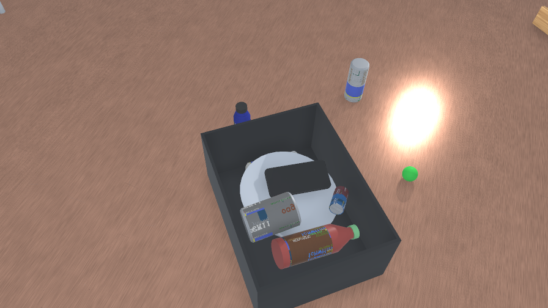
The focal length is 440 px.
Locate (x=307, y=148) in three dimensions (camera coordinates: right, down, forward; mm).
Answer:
(94, -14, 1213)

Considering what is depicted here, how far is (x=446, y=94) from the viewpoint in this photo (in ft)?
4.457

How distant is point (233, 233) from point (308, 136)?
0.375 m

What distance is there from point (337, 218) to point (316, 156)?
19.5 centimetres

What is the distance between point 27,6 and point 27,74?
0.378 m

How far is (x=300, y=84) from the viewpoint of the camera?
1.372 m

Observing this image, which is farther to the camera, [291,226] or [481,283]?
[481,283]

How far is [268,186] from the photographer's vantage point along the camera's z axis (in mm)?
1007

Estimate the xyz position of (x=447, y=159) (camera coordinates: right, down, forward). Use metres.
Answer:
(0.475, 0.014, 1.204)

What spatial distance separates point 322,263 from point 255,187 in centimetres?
23.4

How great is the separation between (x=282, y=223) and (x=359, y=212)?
22.4 centimetres

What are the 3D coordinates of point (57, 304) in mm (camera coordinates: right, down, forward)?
(-464, 322, 944)

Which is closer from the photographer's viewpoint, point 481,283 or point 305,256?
point 305,256

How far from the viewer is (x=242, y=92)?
1346mm

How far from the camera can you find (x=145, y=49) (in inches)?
57.45

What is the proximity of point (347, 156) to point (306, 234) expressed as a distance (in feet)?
0.694

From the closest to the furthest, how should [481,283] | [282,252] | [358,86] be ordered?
[282,252]
[481,283]
[358,86]

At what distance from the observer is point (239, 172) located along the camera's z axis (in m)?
1.161

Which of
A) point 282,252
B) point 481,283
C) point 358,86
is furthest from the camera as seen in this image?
point 358,86

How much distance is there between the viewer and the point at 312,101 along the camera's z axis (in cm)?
132.8

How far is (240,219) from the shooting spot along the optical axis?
107.5cm

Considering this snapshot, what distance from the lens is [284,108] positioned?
1.309 m
